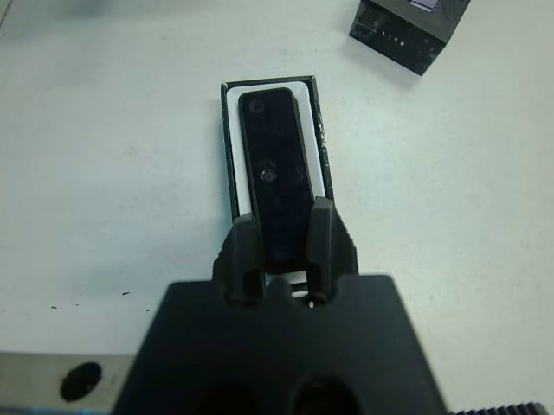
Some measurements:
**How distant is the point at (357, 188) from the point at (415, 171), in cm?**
They're about 3.7 centimeters apart.

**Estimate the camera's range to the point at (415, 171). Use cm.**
Estimated at 15.1 centimeters.

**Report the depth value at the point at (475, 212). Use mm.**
It's 149 millimeters away.

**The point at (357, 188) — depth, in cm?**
14.7 centimeters or so.

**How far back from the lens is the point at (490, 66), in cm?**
About 16.5 centimeters.

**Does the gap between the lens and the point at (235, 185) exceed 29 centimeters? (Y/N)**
N.

